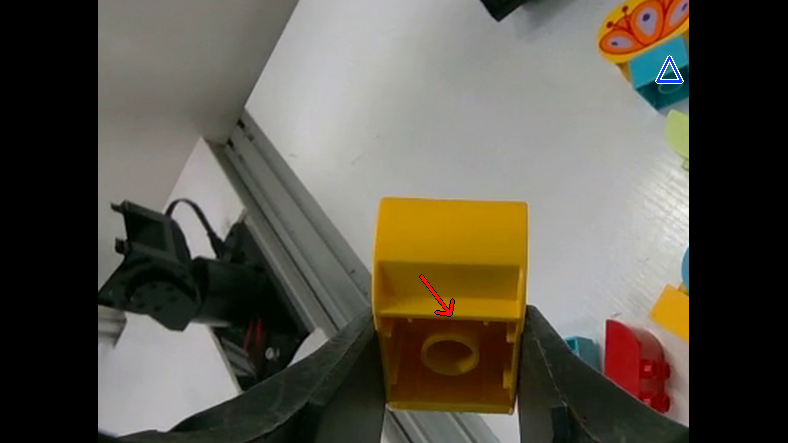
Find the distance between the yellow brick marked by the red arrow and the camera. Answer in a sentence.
Seen from the camera, the yellow brick marked by the red arrow lies at a depth of 0.126 meters.

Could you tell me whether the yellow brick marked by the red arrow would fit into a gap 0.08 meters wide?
yes

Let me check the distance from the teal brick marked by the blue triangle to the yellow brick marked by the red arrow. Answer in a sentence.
The actual distance between the teal brick marked by the blue triangle and the yellow brick marked by the red arrow is close to 0.233 meters.

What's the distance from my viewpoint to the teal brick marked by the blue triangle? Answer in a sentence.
The teal brick marked by the blue triangle appears at a camera distance of 0.302 meters.

